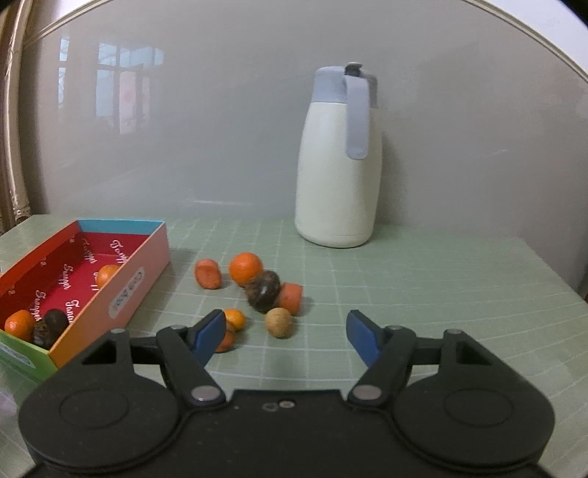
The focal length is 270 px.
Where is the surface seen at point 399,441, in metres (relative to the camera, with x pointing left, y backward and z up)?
(-0.022, -0.040, -0.037)

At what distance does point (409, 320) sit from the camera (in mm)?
263

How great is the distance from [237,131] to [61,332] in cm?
42.4

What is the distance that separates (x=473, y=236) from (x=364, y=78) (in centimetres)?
40.2

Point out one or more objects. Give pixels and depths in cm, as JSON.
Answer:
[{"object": "small orange", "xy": [235, 318], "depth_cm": 23.8}, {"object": "red-lined cardboard box", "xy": [145, 273], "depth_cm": 27.6}, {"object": "grey lid", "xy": [329, 86], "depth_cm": 31.6}, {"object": "dark brown fruit", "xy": [262, 291], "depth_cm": 25.8}, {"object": "tan nut", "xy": [280, 321], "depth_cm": 23.3}]

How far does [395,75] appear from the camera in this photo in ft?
1.28

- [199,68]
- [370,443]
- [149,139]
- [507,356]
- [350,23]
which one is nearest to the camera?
[370,443]

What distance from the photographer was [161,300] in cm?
27.9

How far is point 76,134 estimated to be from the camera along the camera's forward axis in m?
0.46

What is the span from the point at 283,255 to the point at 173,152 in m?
0.31

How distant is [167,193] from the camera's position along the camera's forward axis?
1.707ft

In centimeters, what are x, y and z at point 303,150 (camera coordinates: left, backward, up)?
(-2.4, -38.0, 14.5)

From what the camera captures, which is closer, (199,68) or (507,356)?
(507,356)

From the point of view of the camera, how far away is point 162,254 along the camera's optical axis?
32.5 centimetres

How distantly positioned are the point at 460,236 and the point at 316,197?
32.6cm

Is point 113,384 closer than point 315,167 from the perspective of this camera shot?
Yes

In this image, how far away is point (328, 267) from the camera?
0.36 metres

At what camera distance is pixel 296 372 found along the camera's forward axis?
207mm
